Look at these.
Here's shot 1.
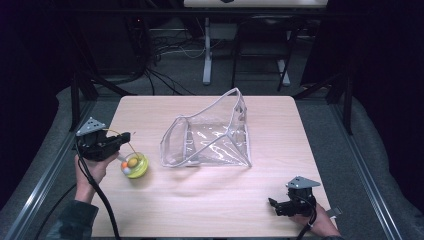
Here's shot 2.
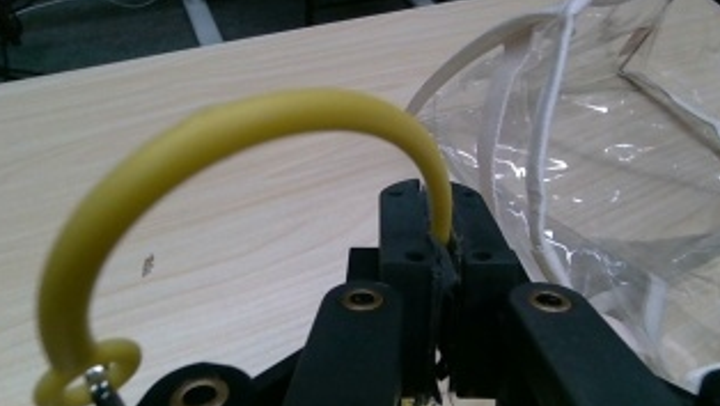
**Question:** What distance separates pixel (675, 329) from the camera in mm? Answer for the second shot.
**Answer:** Measured from the camera, pixel (675, 329) is 299 millimeters away.

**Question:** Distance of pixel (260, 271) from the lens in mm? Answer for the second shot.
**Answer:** Relative to the camera, pixel (260, 271) sits at a depth of 311 millimeters.

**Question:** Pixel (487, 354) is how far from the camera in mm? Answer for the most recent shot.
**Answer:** Pixel (487, 354) lies at roughly 84 millimeters from the camera.

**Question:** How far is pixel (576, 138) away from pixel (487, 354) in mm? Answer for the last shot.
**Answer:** The Euclidean distance from pixel (576, 138) to pixel (487, 354) measures 369 millimeters.

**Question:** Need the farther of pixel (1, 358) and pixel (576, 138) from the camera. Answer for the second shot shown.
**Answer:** Comparing pixel (576, 138) and pixel (1, 358), the more distant object is pixel (576, 138).

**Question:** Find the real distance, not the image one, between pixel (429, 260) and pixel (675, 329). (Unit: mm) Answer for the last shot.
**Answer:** Pixel (429, 260) and pixel (675, 329) sit about 292 millimeters from each other.

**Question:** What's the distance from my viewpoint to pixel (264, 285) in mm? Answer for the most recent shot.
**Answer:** The z-distance from the camera to pixel (264, 285) is 305 millimeters.

